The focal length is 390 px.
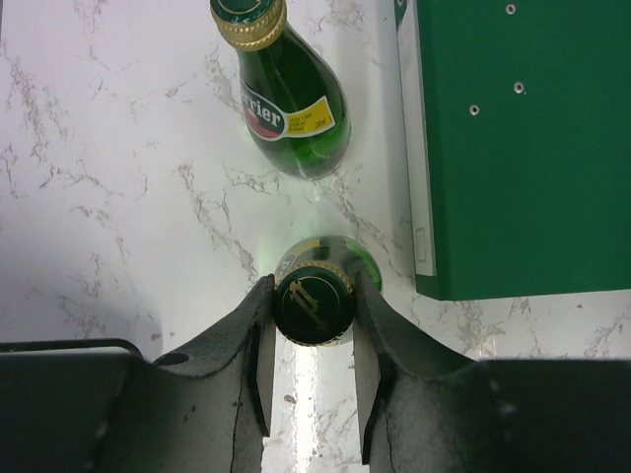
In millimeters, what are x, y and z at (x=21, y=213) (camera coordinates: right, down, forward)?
(-278, -23, 354)

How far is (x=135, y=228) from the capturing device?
339mm

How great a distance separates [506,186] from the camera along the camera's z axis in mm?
238

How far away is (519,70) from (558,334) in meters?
0.19

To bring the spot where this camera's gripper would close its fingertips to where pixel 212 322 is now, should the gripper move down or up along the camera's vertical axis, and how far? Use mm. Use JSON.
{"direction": "down", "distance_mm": 53}

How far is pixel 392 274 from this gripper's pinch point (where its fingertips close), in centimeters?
17.1

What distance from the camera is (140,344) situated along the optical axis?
0.33 metres

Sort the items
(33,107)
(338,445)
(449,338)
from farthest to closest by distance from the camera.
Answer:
(33,107) → (449,338) → (338,445)

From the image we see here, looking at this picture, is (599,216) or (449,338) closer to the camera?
(599,216)

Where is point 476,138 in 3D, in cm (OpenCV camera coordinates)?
(9.7, -6.2, 23.9)

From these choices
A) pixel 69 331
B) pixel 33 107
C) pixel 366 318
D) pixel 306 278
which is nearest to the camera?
pixel 366 318

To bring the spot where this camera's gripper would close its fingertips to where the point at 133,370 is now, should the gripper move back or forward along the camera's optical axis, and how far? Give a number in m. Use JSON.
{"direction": "back", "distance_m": 0.114}

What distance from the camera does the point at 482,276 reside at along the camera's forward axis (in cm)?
23.3

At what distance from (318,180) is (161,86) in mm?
171

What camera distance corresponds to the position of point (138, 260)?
1.103ft

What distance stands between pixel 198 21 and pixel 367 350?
1.212ft

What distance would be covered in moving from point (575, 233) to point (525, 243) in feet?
0.11

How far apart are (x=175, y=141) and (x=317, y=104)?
186 millimetres

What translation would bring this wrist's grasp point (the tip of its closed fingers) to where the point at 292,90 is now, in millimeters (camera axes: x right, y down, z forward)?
(-12, -91, 40)

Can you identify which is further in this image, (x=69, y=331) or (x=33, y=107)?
(x=33, y=107)

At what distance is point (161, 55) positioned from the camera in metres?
0.35

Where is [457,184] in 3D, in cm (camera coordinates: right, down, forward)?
(8.4, -3.3, 23.6)

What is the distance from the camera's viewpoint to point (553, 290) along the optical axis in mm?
236

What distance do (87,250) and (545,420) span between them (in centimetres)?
38.6

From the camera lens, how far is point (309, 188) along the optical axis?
323 millimetres

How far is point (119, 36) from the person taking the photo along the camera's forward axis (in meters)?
0.36

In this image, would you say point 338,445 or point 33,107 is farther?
point 33,107
